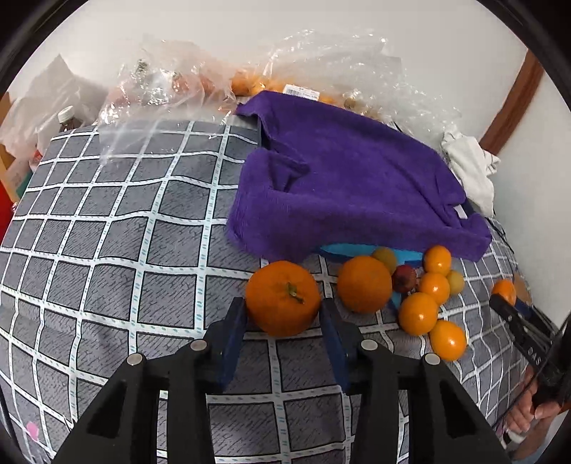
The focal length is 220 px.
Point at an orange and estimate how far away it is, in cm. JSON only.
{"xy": [282, 293], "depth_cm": 10.4}
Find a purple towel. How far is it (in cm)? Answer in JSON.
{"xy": [335, 176], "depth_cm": 21.4}
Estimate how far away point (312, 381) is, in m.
0.11
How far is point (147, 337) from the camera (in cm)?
10.1
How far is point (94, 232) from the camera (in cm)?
12.2
